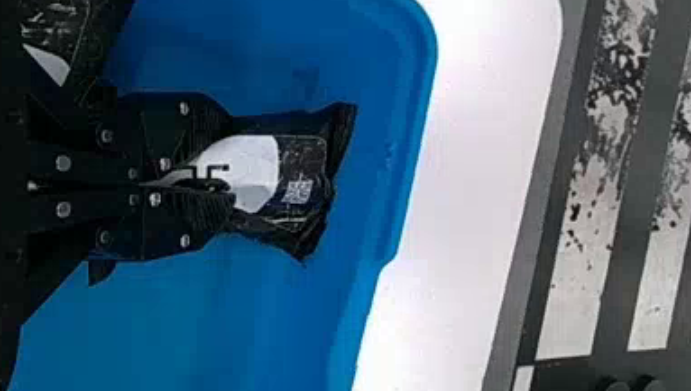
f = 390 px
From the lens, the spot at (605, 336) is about 182.2 cm away.
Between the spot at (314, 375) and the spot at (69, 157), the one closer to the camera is the spot at (69, 157).
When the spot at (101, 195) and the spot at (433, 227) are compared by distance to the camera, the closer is the spot at (101, 195).
